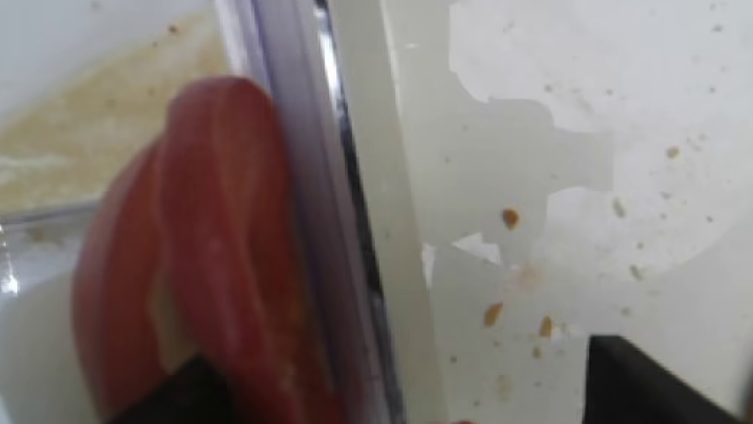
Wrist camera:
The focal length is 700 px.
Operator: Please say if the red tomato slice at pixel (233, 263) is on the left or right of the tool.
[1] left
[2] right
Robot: 1
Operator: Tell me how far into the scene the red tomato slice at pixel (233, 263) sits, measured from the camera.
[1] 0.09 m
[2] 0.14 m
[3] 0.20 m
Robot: 1
